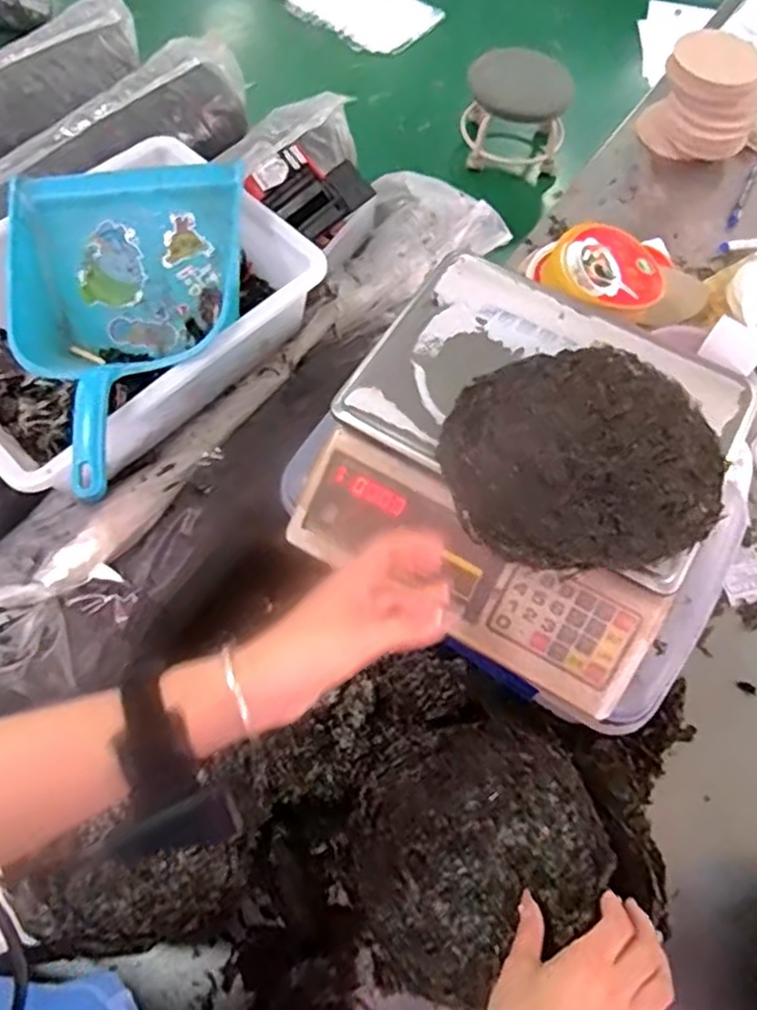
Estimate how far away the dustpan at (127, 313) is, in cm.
67.1
